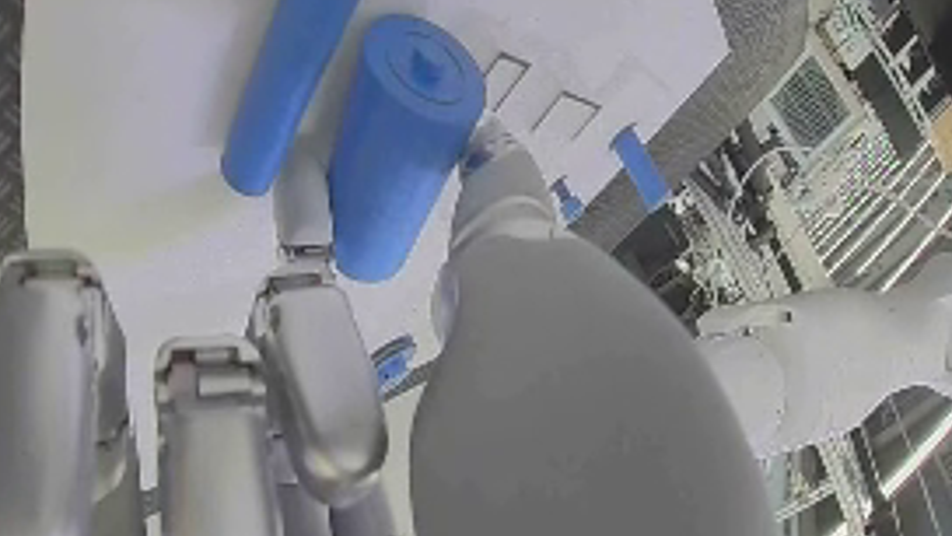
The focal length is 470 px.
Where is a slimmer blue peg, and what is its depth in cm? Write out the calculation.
Pixel: (288, 68)
Endpoints: (256, 57), (317, 85)
Apparent size = √((317 - 256)² + (85 - 57)²) = 67 px
Real size ≈ 1.4 cm
Distance = focal length · real size / apparent size = 470 · 1.4 / 67 = 9.8 cm
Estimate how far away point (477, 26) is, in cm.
13.2
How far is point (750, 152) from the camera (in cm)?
65.6
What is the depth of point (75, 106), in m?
0.08
